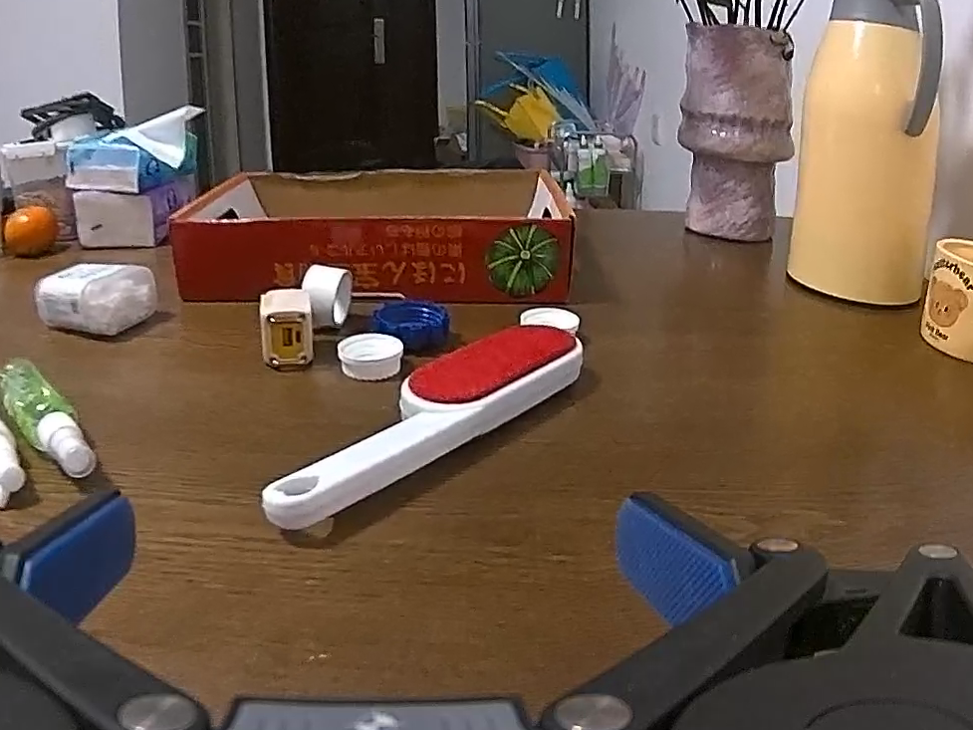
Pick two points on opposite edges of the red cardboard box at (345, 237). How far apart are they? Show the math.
True span ≈ 32.6 cm
Endpoints: (169, 237), (573, 237)
Apparent span = 573 - 169 = 404 px
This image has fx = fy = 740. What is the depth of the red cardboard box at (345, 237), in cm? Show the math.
Depth = focal length * true span / apparent span = 740 * 32.6 / 404 = 59.7 cm
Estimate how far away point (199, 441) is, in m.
0.401
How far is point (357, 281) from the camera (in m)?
0.593
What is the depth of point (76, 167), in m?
0.777
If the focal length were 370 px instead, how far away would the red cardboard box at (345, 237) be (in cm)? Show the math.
Depth = focal length * true span / apparent span = 370 * 32.6 / 404 = 29.9 cm
